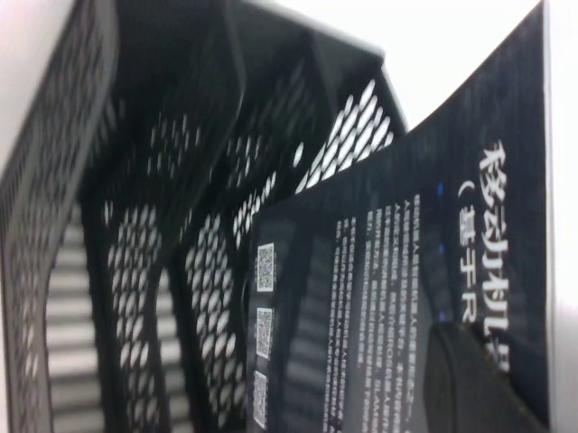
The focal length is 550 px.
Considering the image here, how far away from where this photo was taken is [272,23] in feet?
1.456

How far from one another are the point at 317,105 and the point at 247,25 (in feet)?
0.324

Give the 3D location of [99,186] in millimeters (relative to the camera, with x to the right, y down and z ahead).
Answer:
(-190, -44, 564)

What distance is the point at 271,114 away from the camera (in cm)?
53.1

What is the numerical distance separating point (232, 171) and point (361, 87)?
15.4 centimetres

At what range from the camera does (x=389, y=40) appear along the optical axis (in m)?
0.515

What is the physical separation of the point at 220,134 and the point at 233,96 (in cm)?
3.1

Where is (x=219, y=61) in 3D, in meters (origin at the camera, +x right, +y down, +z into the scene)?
(-0.052, -0.130, 0.427)

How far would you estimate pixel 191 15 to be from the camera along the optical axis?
0.411 metres

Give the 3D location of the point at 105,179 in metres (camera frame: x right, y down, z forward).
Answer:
(-0.182, -0.049, 0.556)

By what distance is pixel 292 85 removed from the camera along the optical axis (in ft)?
1.669

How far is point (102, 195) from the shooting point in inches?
22.13

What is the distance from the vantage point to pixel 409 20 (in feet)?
1.653

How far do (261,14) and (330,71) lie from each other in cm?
9.5

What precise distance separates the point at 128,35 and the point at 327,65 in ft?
0.577

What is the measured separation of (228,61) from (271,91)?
105 millimetres

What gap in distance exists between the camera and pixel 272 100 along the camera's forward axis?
526 mm

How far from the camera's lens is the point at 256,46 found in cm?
46.1
